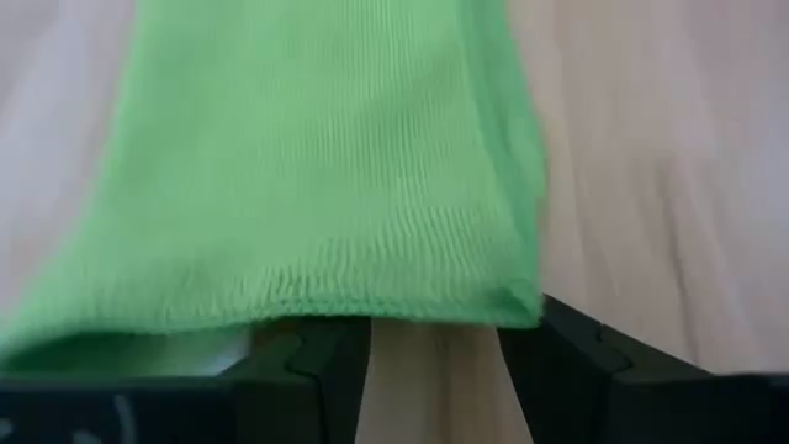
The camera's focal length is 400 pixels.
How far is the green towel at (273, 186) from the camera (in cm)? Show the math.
Actual span ~ 14.9 cm
Endpoints: (95, 186), (543, 186)
Apparent span = 543 - 95 = 448 px
Distance = focal length * actual span / apparent span = 400 * 14.9 / 448 = 13.3 cm
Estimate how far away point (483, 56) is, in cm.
14.6
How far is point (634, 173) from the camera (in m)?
0.13
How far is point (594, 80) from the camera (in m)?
0.14
